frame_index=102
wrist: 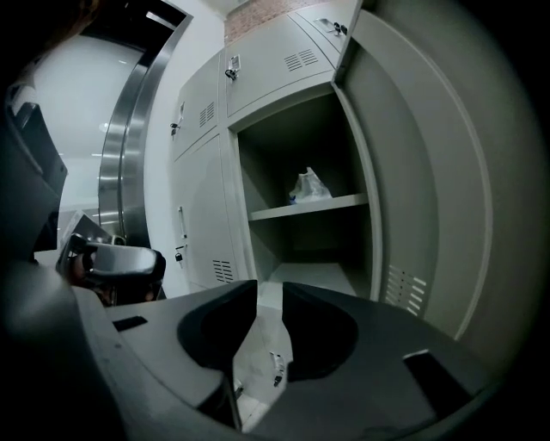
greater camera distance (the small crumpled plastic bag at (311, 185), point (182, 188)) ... Point (182, 188)
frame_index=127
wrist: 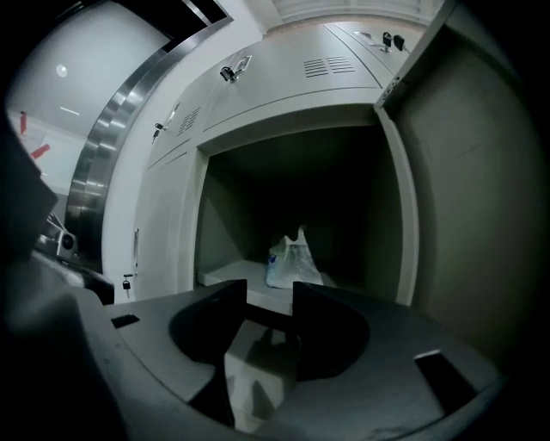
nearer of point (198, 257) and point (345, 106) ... Point (345, 106)
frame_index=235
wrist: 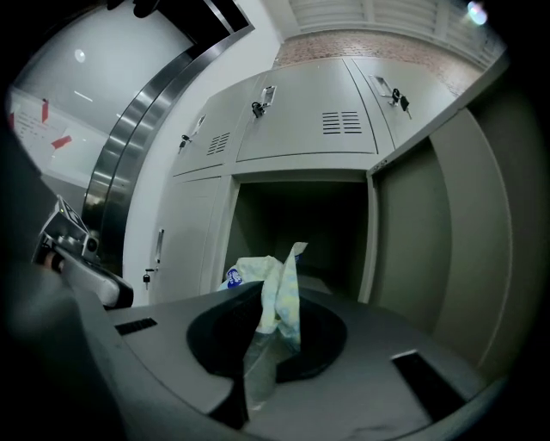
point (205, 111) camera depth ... 408 millimeters
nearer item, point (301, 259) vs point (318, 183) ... Point (318, 183)
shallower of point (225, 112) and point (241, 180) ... Point (241, 180)
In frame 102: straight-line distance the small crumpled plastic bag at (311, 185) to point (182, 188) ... 402 millimeters
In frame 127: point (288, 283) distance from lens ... 179 millimeters
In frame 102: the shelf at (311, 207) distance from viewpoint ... 254 millimeters
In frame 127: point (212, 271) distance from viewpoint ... 237 millimeters
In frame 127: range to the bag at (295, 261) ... 190 millimeters
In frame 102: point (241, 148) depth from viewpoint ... 348 millimeters
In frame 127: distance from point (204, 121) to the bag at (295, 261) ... 285 millimeters
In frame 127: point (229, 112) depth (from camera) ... 161 millimeters
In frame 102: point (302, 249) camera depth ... 630 millimeters
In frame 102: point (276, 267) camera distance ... 467 millimeters
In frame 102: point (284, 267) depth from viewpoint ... 468 millimeters
